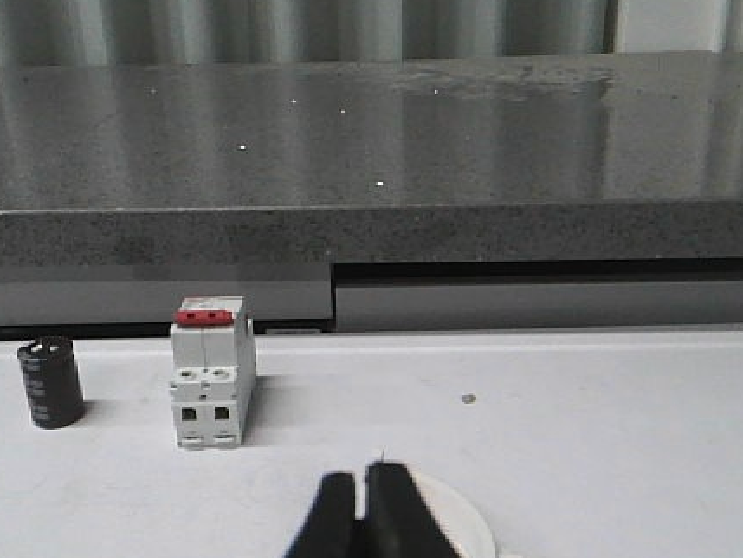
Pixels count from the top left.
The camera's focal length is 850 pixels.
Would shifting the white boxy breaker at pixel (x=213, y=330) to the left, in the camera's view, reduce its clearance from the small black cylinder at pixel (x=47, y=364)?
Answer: Yes
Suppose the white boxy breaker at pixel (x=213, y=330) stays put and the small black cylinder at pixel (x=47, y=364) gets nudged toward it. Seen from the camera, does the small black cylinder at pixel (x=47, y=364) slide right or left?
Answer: Right
